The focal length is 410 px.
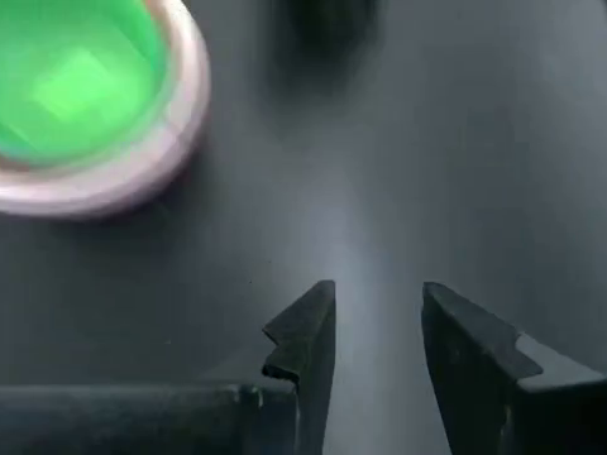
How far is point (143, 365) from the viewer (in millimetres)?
331

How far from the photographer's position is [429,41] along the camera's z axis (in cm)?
46.9

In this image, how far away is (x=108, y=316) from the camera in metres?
0.339

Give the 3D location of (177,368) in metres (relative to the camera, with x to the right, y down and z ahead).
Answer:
(-0.100, 0.113, 0.333)

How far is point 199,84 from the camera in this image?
31.1cm

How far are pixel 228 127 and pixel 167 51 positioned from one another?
0.348 ft

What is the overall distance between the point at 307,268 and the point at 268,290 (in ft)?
0.131

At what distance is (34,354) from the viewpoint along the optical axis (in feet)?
1.063

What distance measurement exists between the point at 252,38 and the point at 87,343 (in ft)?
1.075

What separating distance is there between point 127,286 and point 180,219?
0.230ft

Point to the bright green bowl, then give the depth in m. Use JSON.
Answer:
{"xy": [48, 70], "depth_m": 0.300}

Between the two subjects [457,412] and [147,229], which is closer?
[457,412]

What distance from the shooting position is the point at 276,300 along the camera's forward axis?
0.359 m

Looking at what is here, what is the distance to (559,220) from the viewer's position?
1.389ft

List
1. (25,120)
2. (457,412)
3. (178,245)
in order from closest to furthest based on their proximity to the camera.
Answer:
(457,412) < (25,120) < (178,245)

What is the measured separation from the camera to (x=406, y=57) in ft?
1.501

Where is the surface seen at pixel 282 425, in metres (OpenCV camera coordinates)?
(-0.003, 0.026, 0.055)

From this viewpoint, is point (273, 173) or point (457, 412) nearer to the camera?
point (457, 412)
